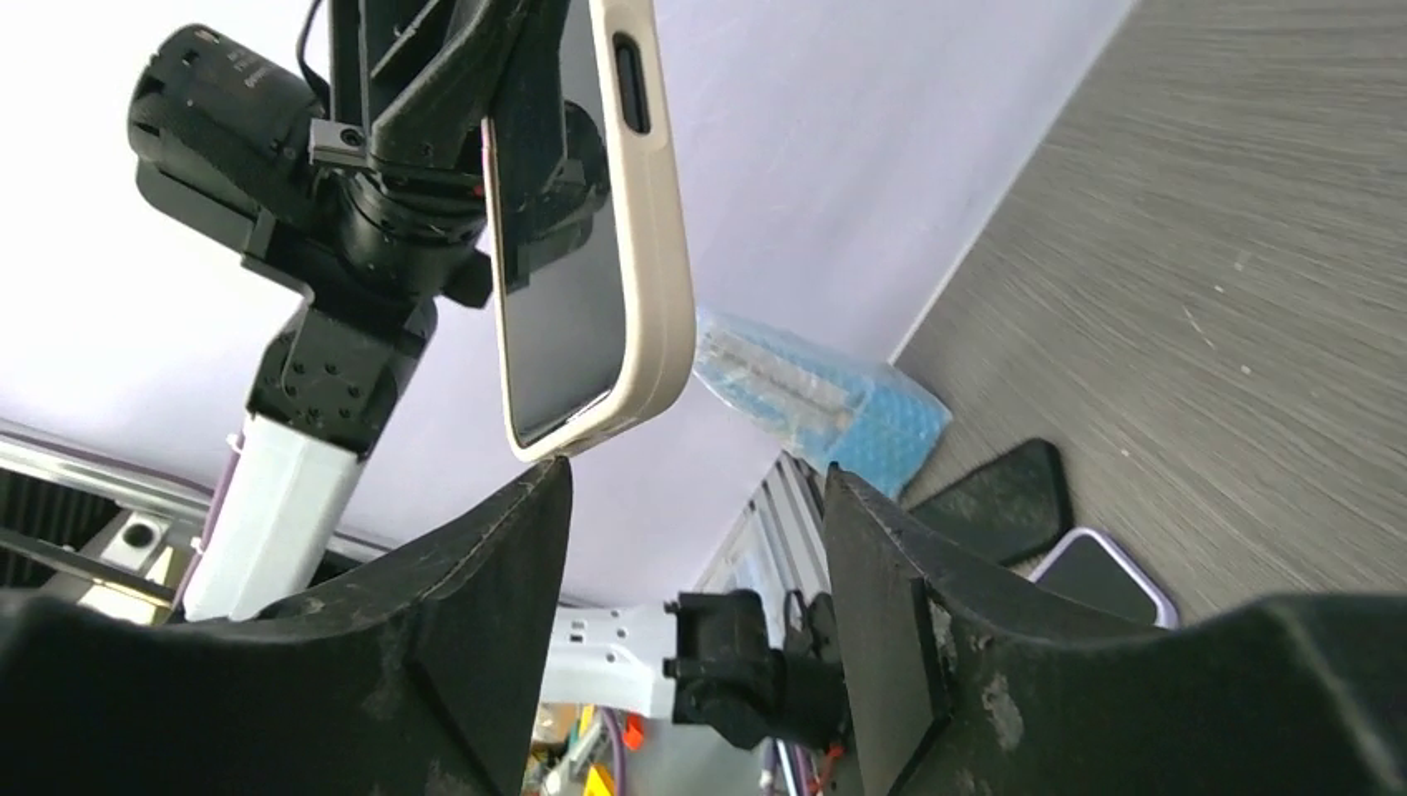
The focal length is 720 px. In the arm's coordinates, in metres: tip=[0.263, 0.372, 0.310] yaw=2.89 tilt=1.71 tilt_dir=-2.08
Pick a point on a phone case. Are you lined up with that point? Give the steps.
Phone case: at (657, 282)
Spot straight below the gripper: (693, 481)
Offset right in the image ≈ 0.041 m (measured parallel to the ground, though from here the point appears left of the landing spot)
Offset up in the image ≈ -0.011 m (measured parallel to the ground, though from here the point appears above the landing spot)
Image right, in the arm's axes = (cos(yaw), sin(yaw)) = (cos(2.89), sin(2.89)) = (-0.969, 0.249)
Image up, in the arm's axes = (-sin(yaw), cos(yaw)) = (-0.249, -0.969)
Move = offset right × image right + offset up × image up = 0.041 × (-0.969, 0.249) + (-0.011) × (-0.249, -0.969) = (-0.037, 0.021) m
New position = tip + move = (0.263, 0.372) + (-0.037, 0.021) = (0.226, 0.393) m
Length of the move = √((-0.037)² + 0.021²) = 0.043 m
Lined up (within 0.02 m)? 0.043 ≥ 0.02, so no
